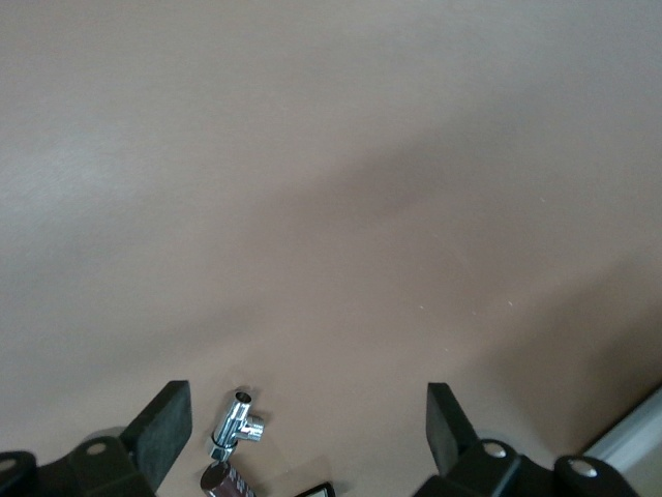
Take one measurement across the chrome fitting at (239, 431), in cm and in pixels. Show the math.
True size ≈ 3.8 cm
Edge pixels: (220, 420), (257, 442)
Apparent size = √((257 - 220)² + (442 - 420)²) = 43 px
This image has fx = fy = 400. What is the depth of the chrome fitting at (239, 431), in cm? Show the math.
Depth = focal length × true size / apparent size = 400 × 3.8 / 43 = 35.3 cm
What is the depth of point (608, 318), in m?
0.391
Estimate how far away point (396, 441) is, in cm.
39.6
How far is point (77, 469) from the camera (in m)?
0.097
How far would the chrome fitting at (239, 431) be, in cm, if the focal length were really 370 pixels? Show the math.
Depth = focal length × true size / apparent size = 370 × 3.8 / 43 = 32.7 cm
